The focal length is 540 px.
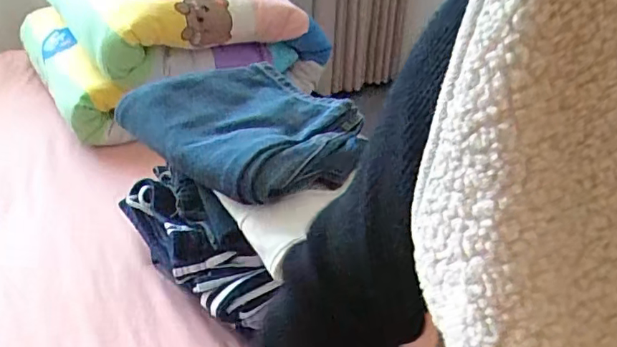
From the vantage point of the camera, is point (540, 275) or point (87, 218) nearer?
point (540, 275)

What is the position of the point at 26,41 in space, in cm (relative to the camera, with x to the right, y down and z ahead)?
(-66.4, -31.0, 124.9)

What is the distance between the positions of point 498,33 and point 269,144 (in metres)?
0.42

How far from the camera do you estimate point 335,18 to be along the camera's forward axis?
2303 millimetres

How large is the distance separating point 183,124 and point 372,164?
0.23m

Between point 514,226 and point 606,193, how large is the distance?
1.28 inches

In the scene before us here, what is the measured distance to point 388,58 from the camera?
2.56m

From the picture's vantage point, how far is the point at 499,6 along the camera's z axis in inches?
7.32

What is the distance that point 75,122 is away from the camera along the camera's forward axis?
0.99 meters

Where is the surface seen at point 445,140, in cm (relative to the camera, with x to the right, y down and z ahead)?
(4.9, -1.2, 19.5)

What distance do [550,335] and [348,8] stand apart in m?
2.35

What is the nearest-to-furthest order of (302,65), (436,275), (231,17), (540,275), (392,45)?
(540,275)
(436,275)
(231,17)
(302,65)
(392,45)

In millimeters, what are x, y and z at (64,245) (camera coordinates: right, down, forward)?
(-365, 107, 795)

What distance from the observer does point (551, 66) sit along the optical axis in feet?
0.59

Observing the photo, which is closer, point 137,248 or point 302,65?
point 137,248

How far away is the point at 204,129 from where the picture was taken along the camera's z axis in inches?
24.70

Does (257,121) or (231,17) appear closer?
(257,121)

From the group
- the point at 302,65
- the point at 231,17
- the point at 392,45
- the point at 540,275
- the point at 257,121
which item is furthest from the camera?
the point at 392,45

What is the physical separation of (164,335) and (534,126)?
60.0 centimetres

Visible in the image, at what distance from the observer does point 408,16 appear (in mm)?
2646

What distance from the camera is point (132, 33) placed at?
885 millimetres

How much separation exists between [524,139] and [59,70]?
109.3 centimetres

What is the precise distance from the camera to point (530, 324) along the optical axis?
17.6 cm
